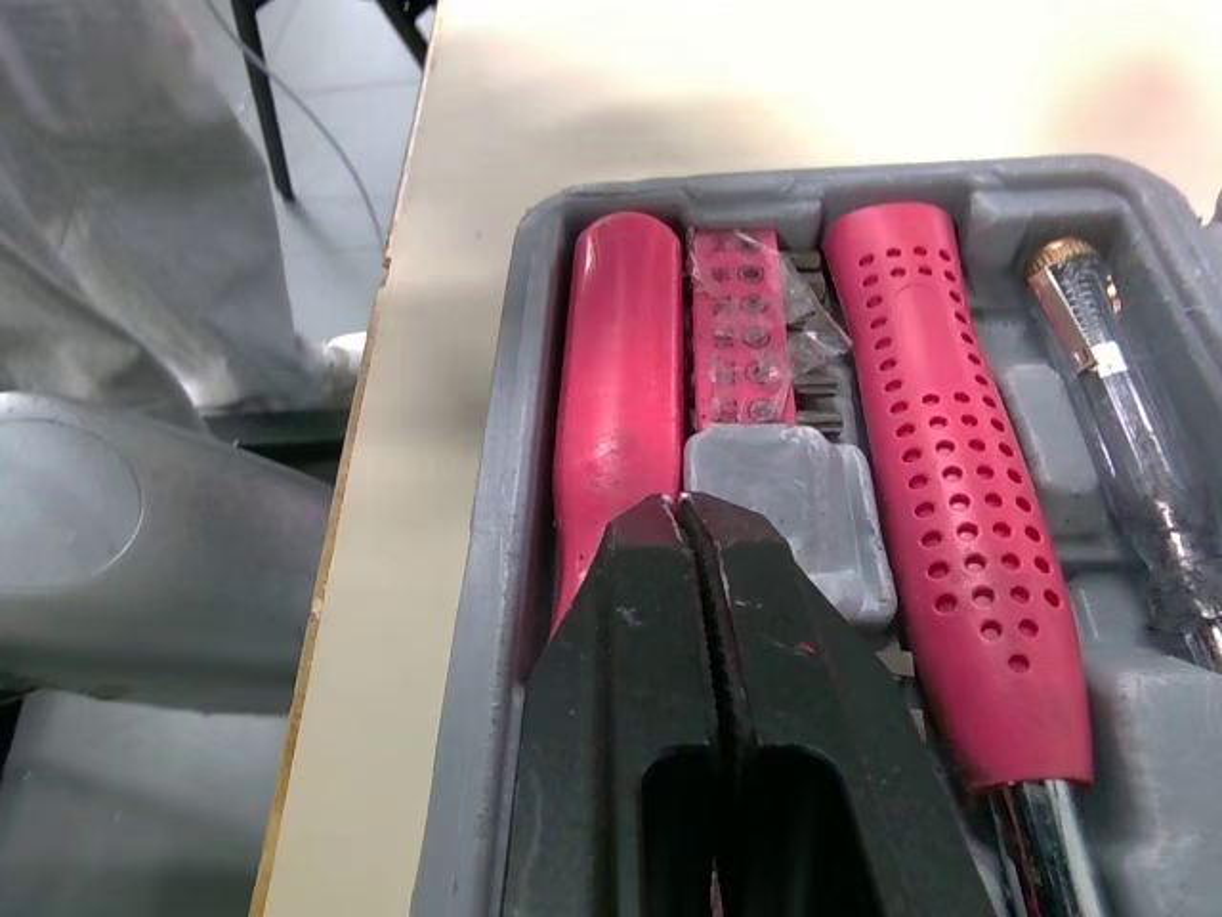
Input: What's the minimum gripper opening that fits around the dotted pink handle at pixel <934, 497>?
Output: Roughly 2.2 cm
